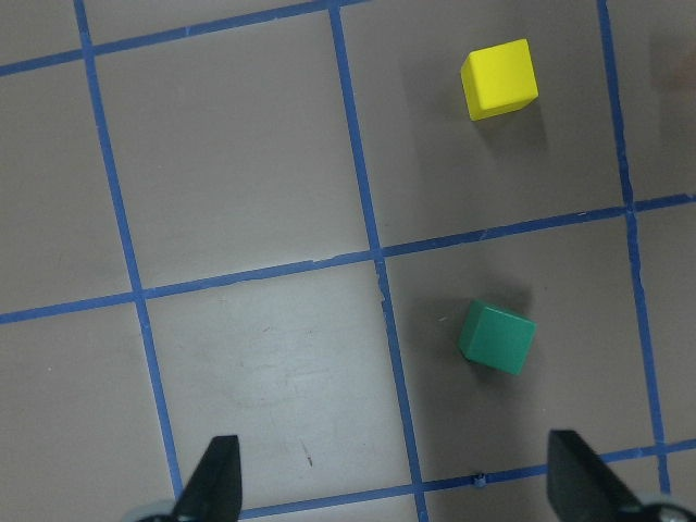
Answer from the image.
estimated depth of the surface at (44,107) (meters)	0.482
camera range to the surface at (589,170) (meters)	0.469
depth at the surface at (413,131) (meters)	0.472
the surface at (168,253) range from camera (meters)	0.488
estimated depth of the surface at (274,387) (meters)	0.495
